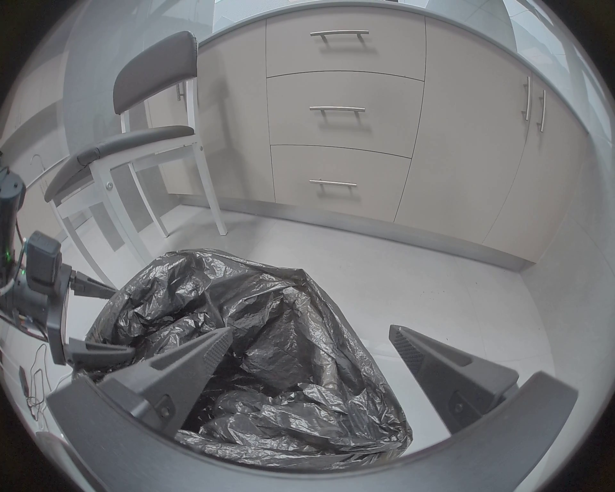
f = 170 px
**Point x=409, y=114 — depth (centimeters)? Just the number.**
32.4

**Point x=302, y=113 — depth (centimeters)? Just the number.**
41.5

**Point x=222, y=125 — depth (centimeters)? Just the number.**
50.0

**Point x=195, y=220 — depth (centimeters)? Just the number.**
77.8

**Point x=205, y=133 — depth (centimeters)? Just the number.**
53.4

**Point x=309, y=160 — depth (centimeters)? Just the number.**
50.5

